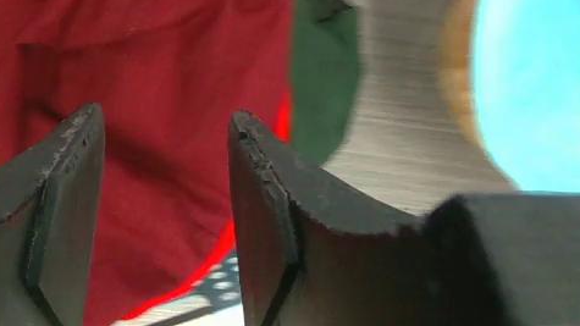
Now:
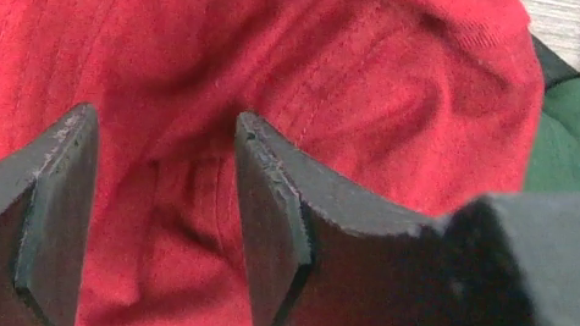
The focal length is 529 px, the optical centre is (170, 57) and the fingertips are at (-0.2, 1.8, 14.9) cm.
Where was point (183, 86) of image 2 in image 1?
out of view
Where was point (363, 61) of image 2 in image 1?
out of view
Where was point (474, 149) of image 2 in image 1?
[253, 35]
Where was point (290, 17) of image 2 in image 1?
out of view
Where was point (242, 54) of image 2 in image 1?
out of view
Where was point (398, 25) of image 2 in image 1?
out of view
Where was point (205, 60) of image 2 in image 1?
out of view
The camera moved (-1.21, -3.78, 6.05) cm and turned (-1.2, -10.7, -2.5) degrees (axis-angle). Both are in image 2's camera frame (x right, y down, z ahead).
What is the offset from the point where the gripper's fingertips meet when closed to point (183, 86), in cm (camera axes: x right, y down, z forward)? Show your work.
In image 1: out of view, so can't triangulate
Estimated depth ≈ 14.9 cm
Right of the camera = (x - centre x) × depth / focal length = (183 - 170) × 14.9 / 529 = 0.4 cm
Down from the camera = (y - centre y) × depth / focal length = (86 - 57) × 14.9 / 529 = 0.8 cm
Offset = (right, down, depth) - fingertips = (0.4, 0.8, 14.9) - (-0.2, 1.8, 14.9) = (0.6, -1.0, 0.0) cm
Between the fingers? maybe
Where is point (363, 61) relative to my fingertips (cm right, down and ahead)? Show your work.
In image 1: out of view, so can't triangulate
Estimated depth ≈ 14.2 cm
Right of the camera = (x - centre x) × depth / focal length = (363 - 170) × 14.2 / 529 = 5.2 cm
Down from the camera = (y - centre y) × depth / focal length = (61 - 57) × 14.2 / 529 = 0.1 cm
Offset = (right, down, depth) - fingertips = (5.2, 0.1, 14.2) - (-0.2, 1.8, 14.9) = (5.4, -1.7, -0.7) cm
Between the fingers? no
